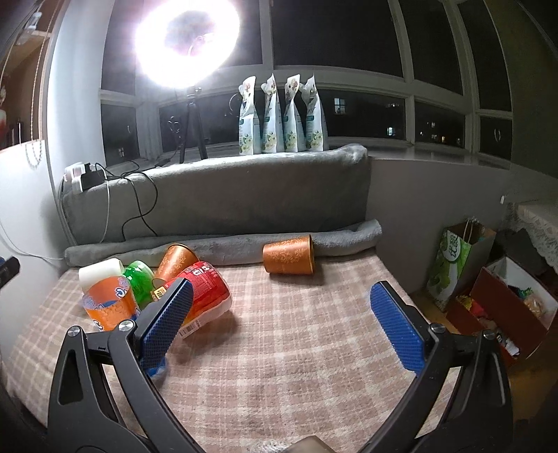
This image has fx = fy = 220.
Question: Between the red cup at pixel (x=206, y=296) and the lone copper cup at pixel (x=289, y=258), how much farther out is the latter, in inches? Reply in plain English.
Answer: The gap is 3.9 inches.

Question: Between the spot at (x=206, y=267) and the rolled grey blanket at pixel (x=223, y=247), how much farther out is the latter, in inches? Reply in plain English.
Answer: The gap is 5.3 inches.

Question: Between the spot at (x=120, y=238) and the spot at (x=403, y=110), how much farther out is the latter, in inches? Reply in plain English.
Answer: The gap is 25.2 inches.

Question: Between the spot at (x=320, y=320) and the grey cushion at pixel (x=216, y=195), how much farther out is the latter, in inches? Reply in plain English.
Answer: The gap is 5.5 inches.

Question: Between the spot at (x=195, y=294) and the spot at (x=155, y=244), how much farther out is the latter, in inches? Reply in plain English.
Answer: The gap is 6.9 inches.

Question: Please tell me the depth of the spot at (x=221, y=179) as seen from the camera. Answer in inches. Reply in plain English.
Answer: Around 15.9 inches.

Question: What is the direct line distance between the rolled grey blanket at pixel (x=223, y=247) and the lone copper cup at pixel (x=289, y=258), in inches? Reply in plain English.
Answer: roughly 5.5 inches

